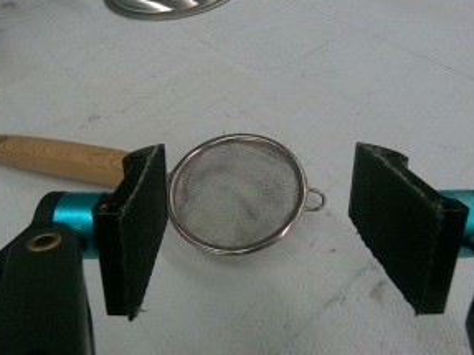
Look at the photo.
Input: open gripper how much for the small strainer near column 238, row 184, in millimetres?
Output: 68
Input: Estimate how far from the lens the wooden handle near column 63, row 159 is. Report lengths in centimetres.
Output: 19.6
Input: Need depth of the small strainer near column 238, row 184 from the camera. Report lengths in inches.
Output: 7.5
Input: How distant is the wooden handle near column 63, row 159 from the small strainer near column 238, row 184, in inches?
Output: 3.8
